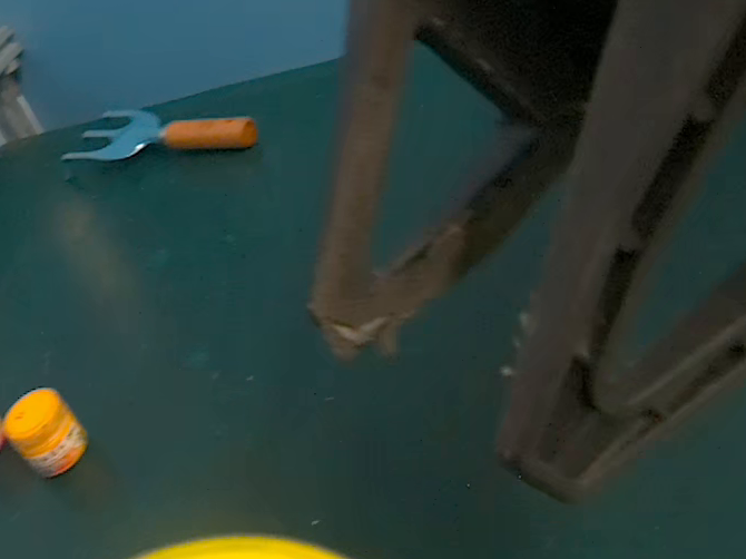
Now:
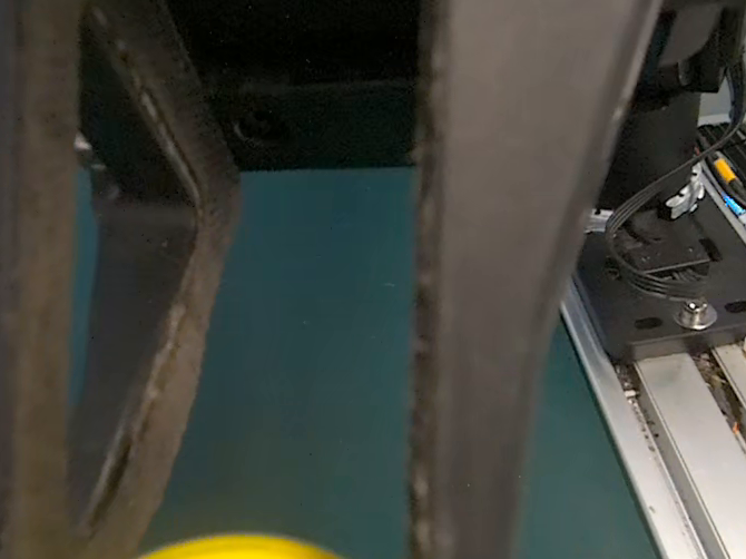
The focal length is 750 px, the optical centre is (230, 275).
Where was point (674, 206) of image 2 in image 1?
out of view
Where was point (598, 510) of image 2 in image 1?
out of view
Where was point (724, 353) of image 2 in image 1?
out of view
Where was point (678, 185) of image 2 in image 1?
out of view
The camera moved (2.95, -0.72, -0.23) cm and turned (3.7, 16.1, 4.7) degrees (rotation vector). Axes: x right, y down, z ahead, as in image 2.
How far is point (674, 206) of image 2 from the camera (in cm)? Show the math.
Same point in image 1: out of view, so can't triangulate
Depth ≈ 34.5 cm
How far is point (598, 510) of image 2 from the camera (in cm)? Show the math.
Same point in image 1: out of view, so can't triangulate
Depth ≈ 27.8 cm
